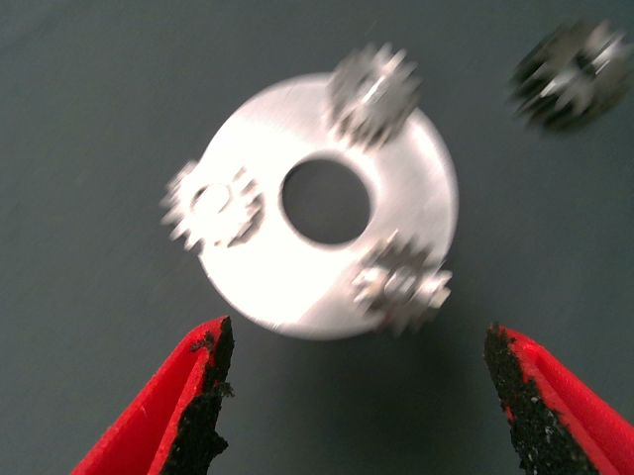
Please report the distance between the lens and point [519, 141]. Measure in inches. Roughly is fine. Leave out the unit.
9

Tell me the distance from the viewpoint to point [311, 15]. Measure in inches. Roughly is fine. Leave out the unit.
9

Give an estimate of the distance between point [20, 329] and point [519, 141]. Measure in inches. Roughly is fine. Leave out the unit.
11

Check: point [571, 148] nearer than 20 inches to camera? (yes/no)
Yes

Camera-to-point [20, 329] range? Measure in inches. Roughly is fine. Leave out the unit.
8

